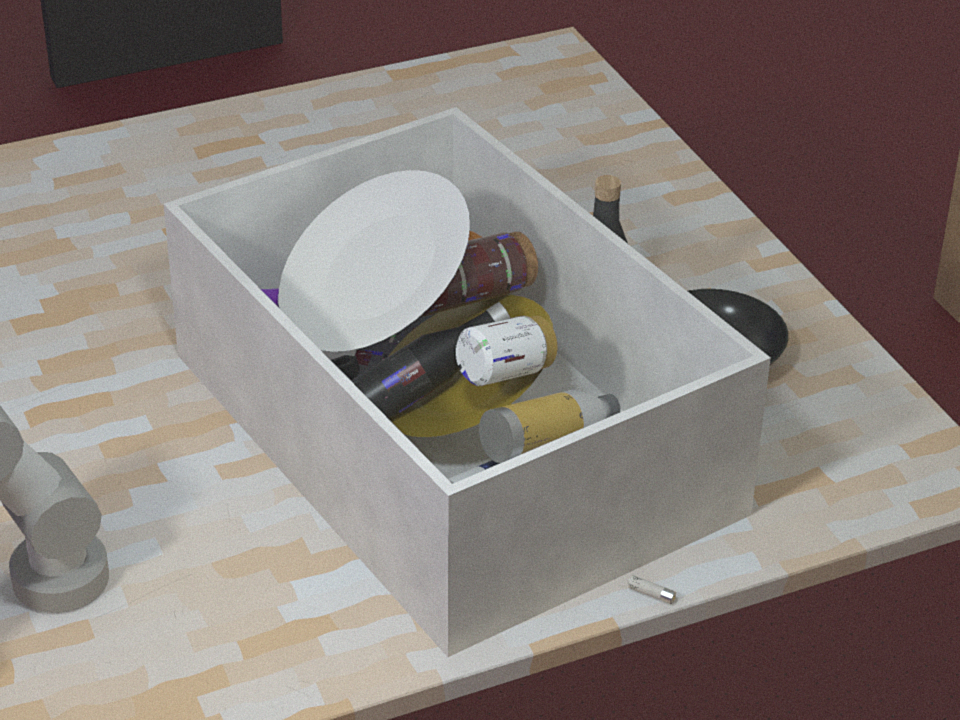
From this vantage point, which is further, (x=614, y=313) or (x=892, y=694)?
(x=892, y=694)

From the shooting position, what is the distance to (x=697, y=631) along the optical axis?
307.1 centimetres

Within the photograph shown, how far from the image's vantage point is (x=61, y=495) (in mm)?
2119

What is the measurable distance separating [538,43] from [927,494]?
109.9 centimetres

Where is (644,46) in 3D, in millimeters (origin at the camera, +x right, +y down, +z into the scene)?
(348, -662, 4441)

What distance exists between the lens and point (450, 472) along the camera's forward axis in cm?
237.2

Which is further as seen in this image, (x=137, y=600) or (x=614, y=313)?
(x=614, y=313)

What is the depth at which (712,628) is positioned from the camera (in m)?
3.076

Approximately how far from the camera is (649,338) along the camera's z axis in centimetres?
235.8

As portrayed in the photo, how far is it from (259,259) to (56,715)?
2.172 ft

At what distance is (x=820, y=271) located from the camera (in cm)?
379.6

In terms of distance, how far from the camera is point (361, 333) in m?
2.332

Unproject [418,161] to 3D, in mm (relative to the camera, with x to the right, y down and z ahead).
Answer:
(-75, -244, 2579)

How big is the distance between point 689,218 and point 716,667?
67.0 centimetres

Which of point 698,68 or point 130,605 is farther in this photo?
point 698,68

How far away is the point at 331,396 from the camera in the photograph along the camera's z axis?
7.140ft

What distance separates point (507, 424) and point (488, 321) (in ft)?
0.592
